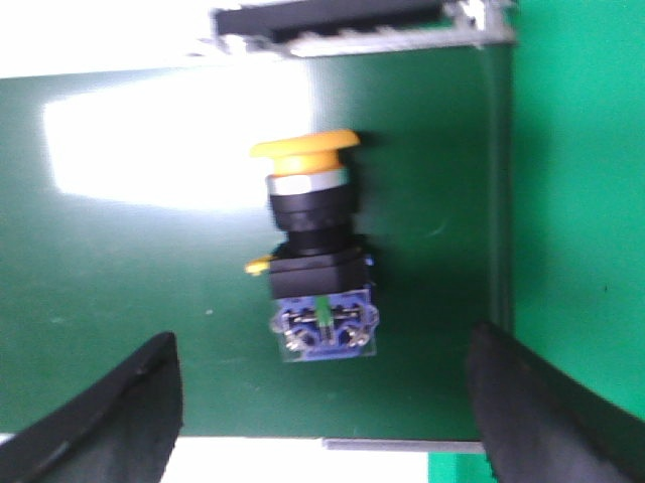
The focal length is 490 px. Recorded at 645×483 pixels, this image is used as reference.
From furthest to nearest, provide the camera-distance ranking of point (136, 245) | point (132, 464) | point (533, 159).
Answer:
point (533, 159), point (136, 245), point (132, 464)

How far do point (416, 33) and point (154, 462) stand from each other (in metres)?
0.156

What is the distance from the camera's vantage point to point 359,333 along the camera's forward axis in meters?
0.173

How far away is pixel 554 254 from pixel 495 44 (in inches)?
4.72

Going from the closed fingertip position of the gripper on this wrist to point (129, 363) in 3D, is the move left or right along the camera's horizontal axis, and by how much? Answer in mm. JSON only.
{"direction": "left", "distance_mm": 39}

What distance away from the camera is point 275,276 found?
0.169 metres

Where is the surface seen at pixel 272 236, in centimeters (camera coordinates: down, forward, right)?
(0.3, 19.3, -1.8)

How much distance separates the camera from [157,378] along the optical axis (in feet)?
0.322

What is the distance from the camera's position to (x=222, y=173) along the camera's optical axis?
19.1 centimetres

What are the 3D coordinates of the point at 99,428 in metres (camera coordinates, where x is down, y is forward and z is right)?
(0.030, 0.076, -0.033)

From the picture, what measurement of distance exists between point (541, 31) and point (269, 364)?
19.7 cm

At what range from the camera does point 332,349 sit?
0.175 metres

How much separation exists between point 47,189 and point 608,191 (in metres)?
0.252

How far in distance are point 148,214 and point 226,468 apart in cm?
15.8

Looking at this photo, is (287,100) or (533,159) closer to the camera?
(287,100)

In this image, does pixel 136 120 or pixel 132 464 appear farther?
pixel 136 120

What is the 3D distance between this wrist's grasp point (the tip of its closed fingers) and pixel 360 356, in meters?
0.084

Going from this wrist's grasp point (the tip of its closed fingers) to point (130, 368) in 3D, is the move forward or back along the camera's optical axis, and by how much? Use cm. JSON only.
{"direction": "back", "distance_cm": 2.3}

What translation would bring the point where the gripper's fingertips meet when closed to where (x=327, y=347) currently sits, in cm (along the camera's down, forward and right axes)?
(1.0, 5.8, 0.0)

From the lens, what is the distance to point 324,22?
0.605 feet

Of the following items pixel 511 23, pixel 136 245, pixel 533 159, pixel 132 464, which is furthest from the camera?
pixel 533 159

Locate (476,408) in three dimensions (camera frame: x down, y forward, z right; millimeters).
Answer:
(39, 111, 35)

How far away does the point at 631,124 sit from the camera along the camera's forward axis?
239 mm

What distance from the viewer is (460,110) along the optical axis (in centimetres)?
18.0

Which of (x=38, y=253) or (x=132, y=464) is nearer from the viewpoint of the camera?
(x=132, y=464)

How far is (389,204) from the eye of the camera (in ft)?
0.616

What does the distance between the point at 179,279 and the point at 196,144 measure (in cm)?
5.4
